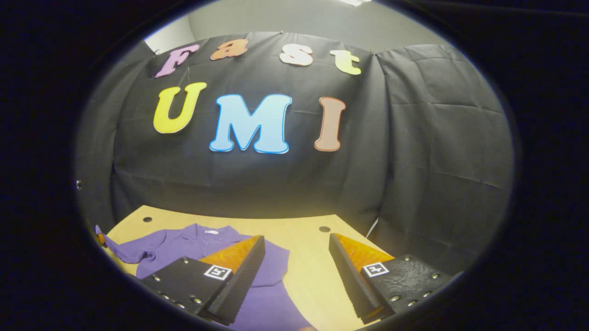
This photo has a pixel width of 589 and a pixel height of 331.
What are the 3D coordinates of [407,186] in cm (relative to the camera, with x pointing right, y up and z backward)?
(58.3, -10.3, -60.4)

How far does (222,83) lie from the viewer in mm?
527

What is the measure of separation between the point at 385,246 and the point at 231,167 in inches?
37.46

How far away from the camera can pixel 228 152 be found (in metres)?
0.57

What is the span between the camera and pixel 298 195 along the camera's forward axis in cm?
68.1

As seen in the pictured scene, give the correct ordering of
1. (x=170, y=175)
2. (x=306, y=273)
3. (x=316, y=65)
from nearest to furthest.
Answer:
(x=306, y=273)
(x=170, y=175)
(x=316, y=65)

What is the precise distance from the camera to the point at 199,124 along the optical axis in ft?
1.71

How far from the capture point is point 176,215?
47.5 cm

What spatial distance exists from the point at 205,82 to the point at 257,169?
57.4cm

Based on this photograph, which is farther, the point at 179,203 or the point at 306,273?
the point at 179,203

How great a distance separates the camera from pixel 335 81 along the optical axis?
26.23 inches

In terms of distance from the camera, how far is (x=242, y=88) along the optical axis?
55.5cm

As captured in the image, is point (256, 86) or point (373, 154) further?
point (373, 154)

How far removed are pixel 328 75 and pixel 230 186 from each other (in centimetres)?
82.9

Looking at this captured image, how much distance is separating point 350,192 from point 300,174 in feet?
1.00

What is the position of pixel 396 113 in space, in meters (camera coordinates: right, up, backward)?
(0.601, 0.374, -0.661)

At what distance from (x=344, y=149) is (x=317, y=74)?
1.613 ft

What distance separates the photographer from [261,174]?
0.61m

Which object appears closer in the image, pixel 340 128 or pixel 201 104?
pixel 201 104

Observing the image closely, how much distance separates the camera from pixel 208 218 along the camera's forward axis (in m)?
0.54

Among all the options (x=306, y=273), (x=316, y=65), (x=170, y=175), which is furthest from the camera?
(x=316, y=65)

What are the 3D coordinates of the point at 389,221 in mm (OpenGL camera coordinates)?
(536, -337, -661)

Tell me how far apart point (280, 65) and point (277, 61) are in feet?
0.11
